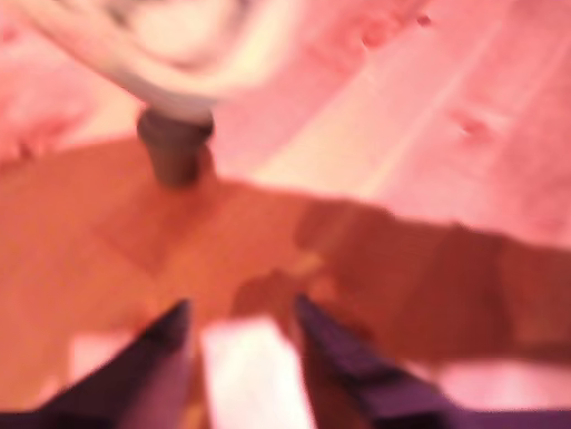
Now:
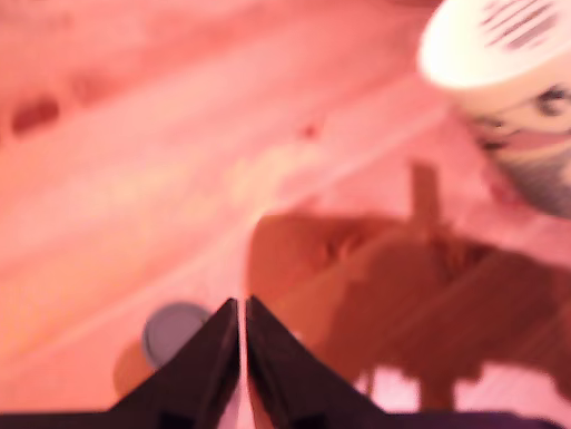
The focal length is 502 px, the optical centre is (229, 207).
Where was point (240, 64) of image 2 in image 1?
out of view
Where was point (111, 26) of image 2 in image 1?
out of view
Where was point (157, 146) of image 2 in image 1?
out of view
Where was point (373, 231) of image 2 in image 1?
[76, 124]
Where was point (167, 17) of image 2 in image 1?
out of view
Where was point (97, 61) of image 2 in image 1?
out of view
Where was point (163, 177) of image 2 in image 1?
out of view
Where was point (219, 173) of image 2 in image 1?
out of view
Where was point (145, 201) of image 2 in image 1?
out of view
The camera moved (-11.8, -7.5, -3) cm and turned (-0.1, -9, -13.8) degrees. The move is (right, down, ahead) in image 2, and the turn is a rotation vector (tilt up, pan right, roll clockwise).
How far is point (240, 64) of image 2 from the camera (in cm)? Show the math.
In image 1: out of view, so can't triangulate
Estimated depth ≈ 39.7 cm
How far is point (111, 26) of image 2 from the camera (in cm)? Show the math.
In image 1: out of view, so can't triangulate
Estimated depth ≈ 41.0 cm
